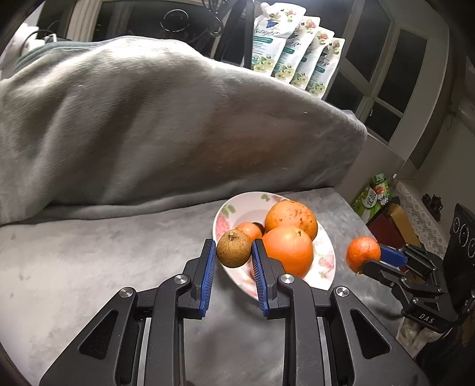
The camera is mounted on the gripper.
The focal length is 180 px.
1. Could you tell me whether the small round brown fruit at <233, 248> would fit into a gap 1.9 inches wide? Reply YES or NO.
YES.
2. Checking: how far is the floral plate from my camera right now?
About 10.6 inches.
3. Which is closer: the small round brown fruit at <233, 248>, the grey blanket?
The small round brown fruit.
